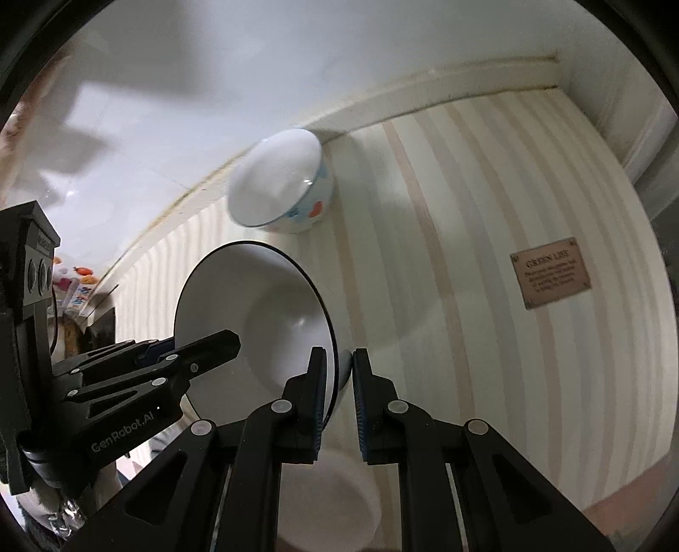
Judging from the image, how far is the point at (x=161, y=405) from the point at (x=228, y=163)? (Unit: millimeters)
306
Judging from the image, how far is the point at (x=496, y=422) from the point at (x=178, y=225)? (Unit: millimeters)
494
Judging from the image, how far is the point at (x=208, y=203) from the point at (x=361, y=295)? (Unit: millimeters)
278
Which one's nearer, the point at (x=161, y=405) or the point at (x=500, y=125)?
point at (x=161, y=405)
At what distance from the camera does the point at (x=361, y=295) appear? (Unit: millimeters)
228
